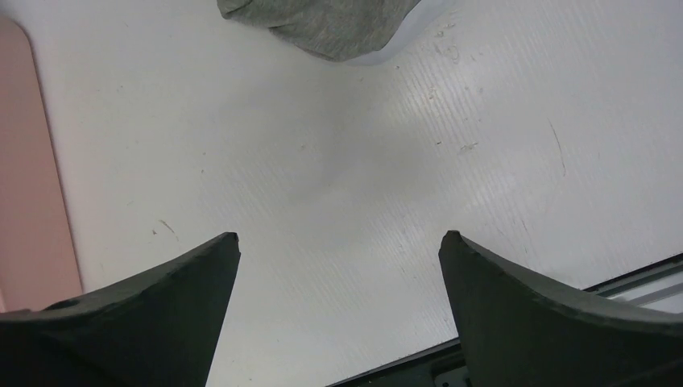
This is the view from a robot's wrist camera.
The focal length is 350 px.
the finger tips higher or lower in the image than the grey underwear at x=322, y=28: Lower.
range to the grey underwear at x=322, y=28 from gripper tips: 0.17 m.
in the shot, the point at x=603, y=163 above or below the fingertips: Above.
